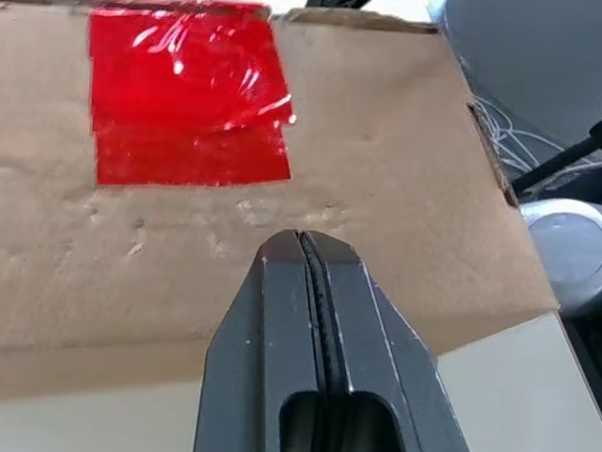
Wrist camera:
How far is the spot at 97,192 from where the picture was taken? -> Approximately 10.4 cm.
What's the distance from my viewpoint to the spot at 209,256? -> Approximately 10.4 cm.
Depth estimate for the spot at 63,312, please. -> Approximately 9.2 cm.
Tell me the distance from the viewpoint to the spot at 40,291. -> Approximately 9.2 cm.
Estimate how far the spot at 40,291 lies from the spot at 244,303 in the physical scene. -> Approximately 4.5 cm.
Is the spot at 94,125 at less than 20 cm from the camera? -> Yes.
